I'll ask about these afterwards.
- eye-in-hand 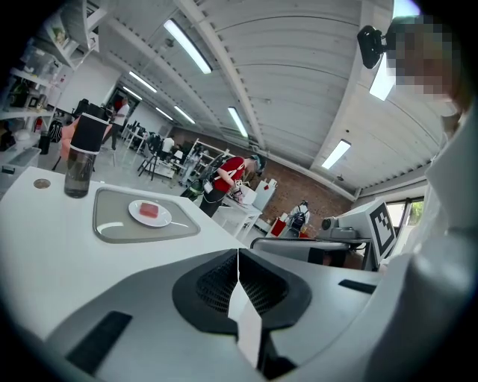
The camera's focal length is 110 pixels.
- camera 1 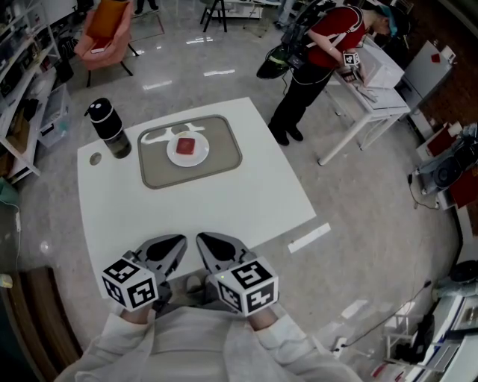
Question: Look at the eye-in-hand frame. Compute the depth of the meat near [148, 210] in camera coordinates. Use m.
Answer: The meat near [148, 210] is at a depth of 0.32 m.

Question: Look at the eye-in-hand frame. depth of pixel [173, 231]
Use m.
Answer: Seen from the camera, pixel [173, 231] lies at a depth of 0.35 m.

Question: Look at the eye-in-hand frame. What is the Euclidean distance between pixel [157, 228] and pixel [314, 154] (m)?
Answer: Pixel [157, 228] and pixel [314, 154] sit about 3.79 m from each other.

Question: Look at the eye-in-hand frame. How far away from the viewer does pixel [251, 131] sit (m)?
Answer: The camera depth at pixel [251, 131] is 3.56 m.

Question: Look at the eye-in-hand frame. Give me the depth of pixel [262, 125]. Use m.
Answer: The distance between the camera and pixel [262, 125] comes out to 3.04 m.

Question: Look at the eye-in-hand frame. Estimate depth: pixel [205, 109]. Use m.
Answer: In camera coordinates, pixel [205, 109] has a depth of 3.44 m.

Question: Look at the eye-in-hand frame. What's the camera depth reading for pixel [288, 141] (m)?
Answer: The camera depth at pixel [288, 141] is 3.07 m.

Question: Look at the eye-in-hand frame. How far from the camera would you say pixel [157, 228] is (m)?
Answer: The distance between the camera and pixel [157, 228] comes out to 0.31 m.

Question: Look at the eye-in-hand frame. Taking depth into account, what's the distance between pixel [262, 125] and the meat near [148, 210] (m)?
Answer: The actual distance between pixel [262, 125] and the meat near [148, 210] is close to 3.54 m.

